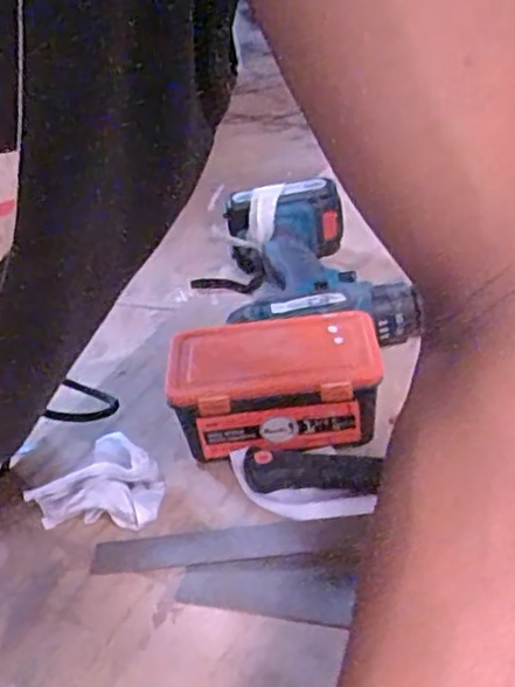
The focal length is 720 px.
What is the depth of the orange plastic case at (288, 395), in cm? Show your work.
Edges: (166, 397), (384, 373)
True span ~ 15.7 cm
Span in pixels = sqrt((384 - 166)**2 + (397 - 373)**2) = 219 px
Distance = focal length * true span / span in pixels = 720 * 15.7 / 219 = 51.6 cm
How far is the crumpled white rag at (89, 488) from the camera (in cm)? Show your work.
Edges: (24, 492), (165, 491)
True span ~ 9.4 cm
Span in pixels = sqrt((165 - 24)**2 + (492 - 491)**2) = 141 px
Distance = focal length * true span / span in pixels = 720 * 9.4 / 141 = 48.0 cm
